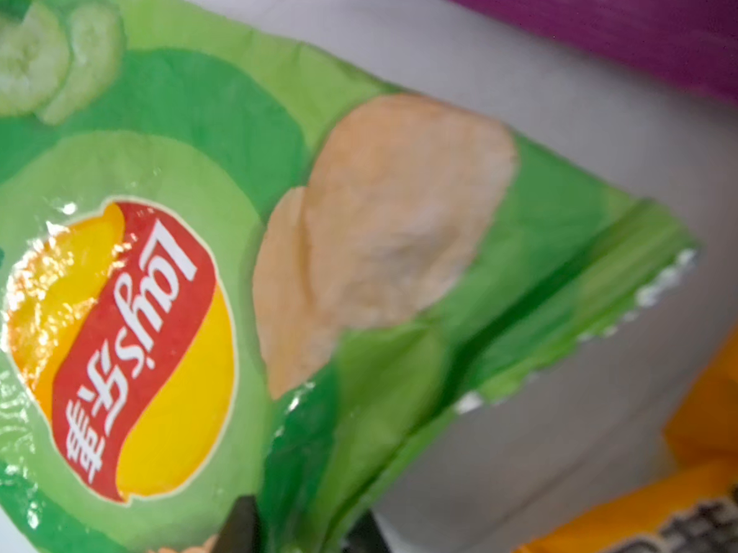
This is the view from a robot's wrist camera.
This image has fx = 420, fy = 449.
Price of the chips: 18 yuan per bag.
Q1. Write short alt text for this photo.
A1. A green bag of Lay's potato chips lies on a pale surface, with other colourful items at the edges.

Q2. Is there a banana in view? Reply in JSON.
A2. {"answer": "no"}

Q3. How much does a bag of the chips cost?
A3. A bag of the chips costs 18 yuan.

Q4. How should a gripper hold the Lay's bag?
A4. Gently, by its sealed edge

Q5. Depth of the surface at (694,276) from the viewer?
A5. Around 8.5 cm

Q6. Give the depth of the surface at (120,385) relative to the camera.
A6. Around 10.9 cm

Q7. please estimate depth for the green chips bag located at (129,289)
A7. Around 10.8 cm

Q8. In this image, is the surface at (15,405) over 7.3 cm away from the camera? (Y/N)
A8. Y

